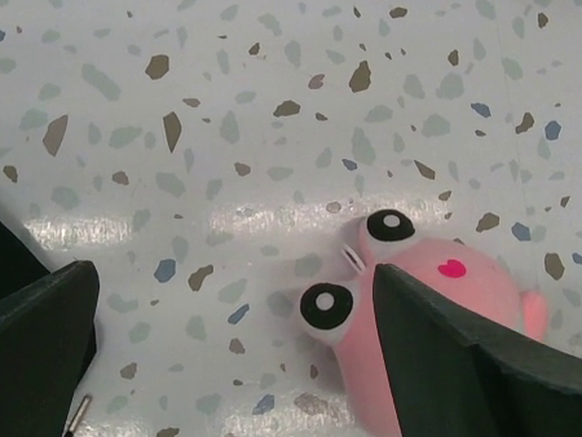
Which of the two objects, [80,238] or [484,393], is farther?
[80,238]

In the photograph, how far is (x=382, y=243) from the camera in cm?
29.8

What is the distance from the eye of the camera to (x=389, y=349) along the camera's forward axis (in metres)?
0.132

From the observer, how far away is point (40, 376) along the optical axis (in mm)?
106

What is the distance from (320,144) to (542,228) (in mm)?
170

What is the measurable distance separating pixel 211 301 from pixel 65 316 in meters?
0.201

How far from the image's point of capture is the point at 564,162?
375 mm

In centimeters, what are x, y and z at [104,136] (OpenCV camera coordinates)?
(-12.1, -5.3, 31.6)

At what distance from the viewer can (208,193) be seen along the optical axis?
32.5 centimetres

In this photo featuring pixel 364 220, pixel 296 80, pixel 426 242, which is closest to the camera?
pixel 426 242

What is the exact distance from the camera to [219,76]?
334 millimetres

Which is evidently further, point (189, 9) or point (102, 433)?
point (189, 9)

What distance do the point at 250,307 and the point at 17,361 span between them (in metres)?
0.230

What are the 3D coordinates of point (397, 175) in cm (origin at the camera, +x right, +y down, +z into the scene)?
(7.3, -3.0, 35.0)

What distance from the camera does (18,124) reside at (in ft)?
1.007

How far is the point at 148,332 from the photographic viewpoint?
309 mm

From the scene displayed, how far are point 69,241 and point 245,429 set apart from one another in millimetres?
159

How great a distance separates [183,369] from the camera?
31.1 cm

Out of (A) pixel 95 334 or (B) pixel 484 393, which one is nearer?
(B) pixel 484 393

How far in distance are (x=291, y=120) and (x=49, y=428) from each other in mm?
261

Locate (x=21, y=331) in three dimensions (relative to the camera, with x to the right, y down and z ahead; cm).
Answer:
(-5.3, 2.2, 9.7)

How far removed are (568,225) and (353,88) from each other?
0.598ft

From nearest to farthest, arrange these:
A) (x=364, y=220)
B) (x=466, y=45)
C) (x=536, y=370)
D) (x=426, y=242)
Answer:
(x=536, y=370), (x=426, y=242), (x=364, y=220), (x=466, y=45)
